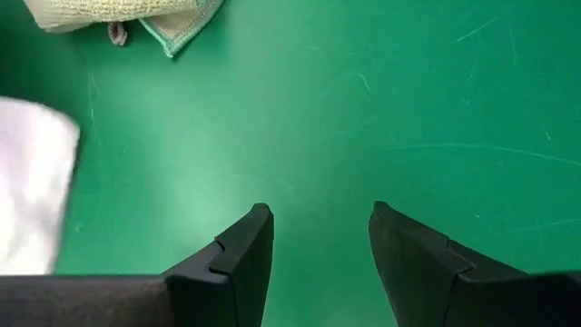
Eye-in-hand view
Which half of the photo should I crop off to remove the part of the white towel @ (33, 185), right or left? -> Left
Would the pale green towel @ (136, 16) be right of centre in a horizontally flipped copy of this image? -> Yes
